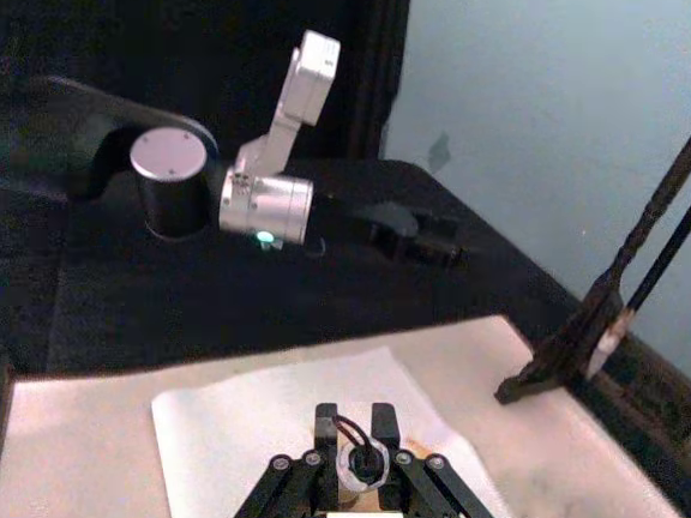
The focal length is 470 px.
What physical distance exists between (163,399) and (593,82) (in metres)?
0.583

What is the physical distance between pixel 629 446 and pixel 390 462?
1.234 ft

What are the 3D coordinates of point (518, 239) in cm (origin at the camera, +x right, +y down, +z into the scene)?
(25.6, -2.9, 70.5)

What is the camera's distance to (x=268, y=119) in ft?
3.123

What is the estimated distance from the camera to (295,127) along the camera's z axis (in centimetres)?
32.2

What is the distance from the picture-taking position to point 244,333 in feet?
1.537

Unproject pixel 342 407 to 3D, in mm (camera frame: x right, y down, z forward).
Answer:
(-3, 128, 407)

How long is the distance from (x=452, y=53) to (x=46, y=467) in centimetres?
79.4

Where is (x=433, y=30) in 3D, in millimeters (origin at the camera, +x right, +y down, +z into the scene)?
(156, -406, 847)

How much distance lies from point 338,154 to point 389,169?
0.207 m

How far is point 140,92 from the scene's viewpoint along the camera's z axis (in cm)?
83.6

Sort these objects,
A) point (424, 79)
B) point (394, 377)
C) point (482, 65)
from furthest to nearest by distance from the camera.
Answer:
point (424, 79), point (482, 65), point (394, 377)

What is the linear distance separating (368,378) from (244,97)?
0.670m

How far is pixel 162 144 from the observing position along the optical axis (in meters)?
0.372

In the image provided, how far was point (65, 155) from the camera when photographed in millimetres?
366

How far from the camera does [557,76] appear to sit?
24.23 inches

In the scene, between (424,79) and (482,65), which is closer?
(482,65)

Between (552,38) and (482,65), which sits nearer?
(552,38)

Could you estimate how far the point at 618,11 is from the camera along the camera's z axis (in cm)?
53.3

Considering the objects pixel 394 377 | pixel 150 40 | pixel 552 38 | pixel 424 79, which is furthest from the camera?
pixel 424 79

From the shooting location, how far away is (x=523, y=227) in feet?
2.273

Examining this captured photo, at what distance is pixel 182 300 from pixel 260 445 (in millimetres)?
199

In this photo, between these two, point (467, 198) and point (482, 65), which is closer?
point (482, 65)
